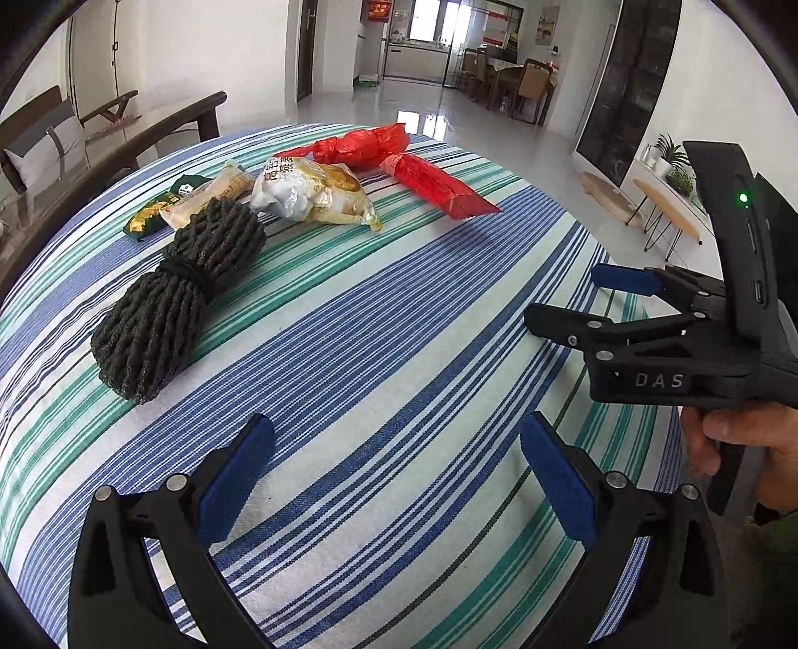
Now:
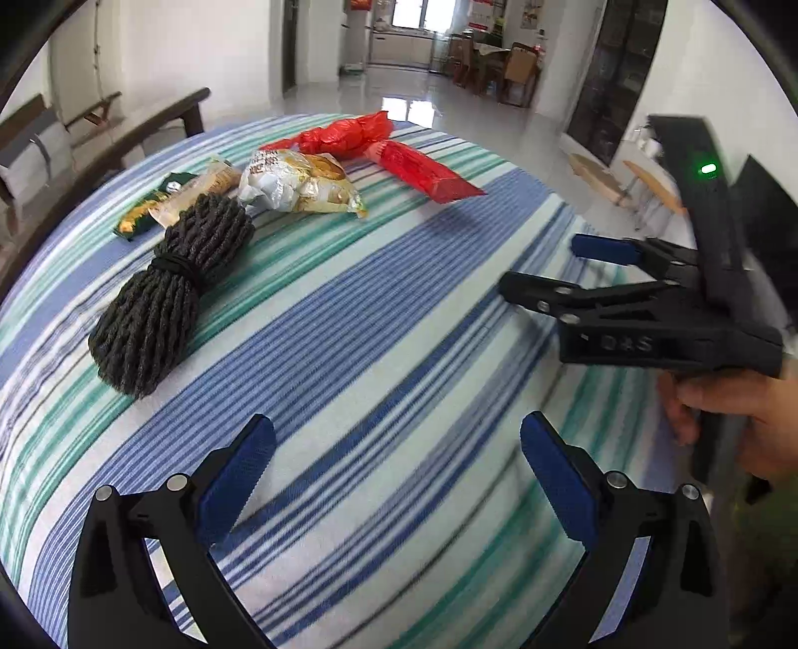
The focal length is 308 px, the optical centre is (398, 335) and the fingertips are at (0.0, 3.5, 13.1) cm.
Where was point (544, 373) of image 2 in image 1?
[557, 396]
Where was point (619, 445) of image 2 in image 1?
[630, 462]
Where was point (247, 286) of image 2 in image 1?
[257, 295]
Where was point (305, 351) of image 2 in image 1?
[314, 365]
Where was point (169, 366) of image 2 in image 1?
[173, 372]
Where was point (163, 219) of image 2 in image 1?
[174, 221]
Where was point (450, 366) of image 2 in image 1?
[462, 387]
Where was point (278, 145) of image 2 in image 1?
[293, 152]
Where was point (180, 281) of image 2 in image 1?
[188, 286]
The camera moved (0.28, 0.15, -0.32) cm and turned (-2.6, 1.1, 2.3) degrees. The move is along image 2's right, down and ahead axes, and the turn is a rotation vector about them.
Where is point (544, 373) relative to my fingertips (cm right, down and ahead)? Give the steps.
Same point in image 1: (557, 396)
Lens distortion: too large to triangulate
Estimated depth ≈ 14.3 cm
Right of the camera ≈ 7.5 cm
Down from the camera ≈ 2.0 cm
Offset = (right, down, depth) - fingertips = (7.5, 2.0, 14.3) - (0.0, 3.5, 13.1) = (7.5, -1.5, 1.2) cm
Would closing now pinch that exact spot? no
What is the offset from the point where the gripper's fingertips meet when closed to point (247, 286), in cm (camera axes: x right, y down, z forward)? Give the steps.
Same point in image 1: (257, 295)
Lens distortion: small
Without the rotation = (257, 295) rotated by (2.6, -1.1, -2.3) degrees = (247, 286)
Parallax in x = 247 - 247 = 0 px, too small to triangulate
Estimated depth ≈ 15.6 cm
Right of the camera ≈ -8.4 cm
Down from the camera ≈ -2.7 cm
Offset = (right, down, depth) - fingertips = (-8.4, -2.7, 15.6) - (0.0, 3.5, 13.1) = (-8.4, -6.2, 2.5) cm
Would closing now pinch that exact spot? no
